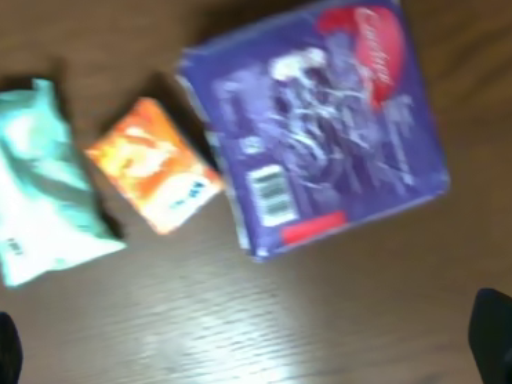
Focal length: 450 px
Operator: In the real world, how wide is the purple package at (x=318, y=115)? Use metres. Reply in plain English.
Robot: The true width of the purple package at (x=318, y=115) is 0.12m.
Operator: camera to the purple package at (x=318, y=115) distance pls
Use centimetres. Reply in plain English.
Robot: The z-distance from the camera to the purple package at (x=318, y=115) is 24cm.
